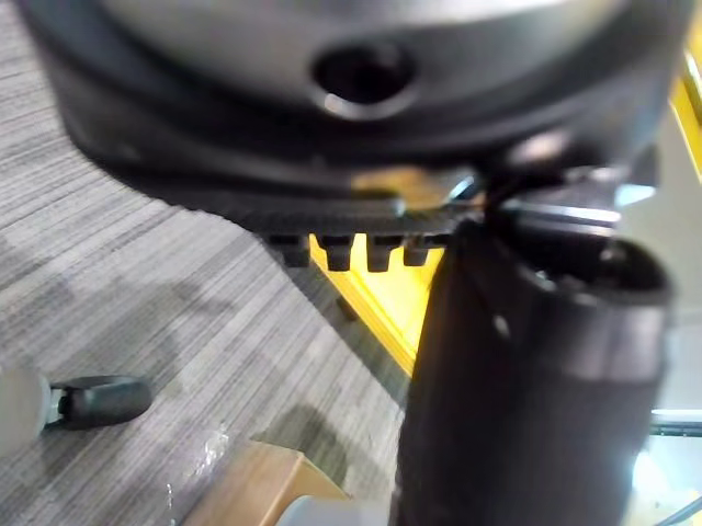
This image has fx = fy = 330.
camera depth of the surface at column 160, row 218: 59.8 cm
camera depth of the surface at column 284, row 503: 45.5 cm
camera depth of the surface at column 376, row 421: 86.0 cm
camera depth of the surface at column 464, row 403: 5.6 cm
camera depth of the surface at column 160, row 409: 54.5 cm
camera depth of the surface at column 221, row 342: 62.6 cm
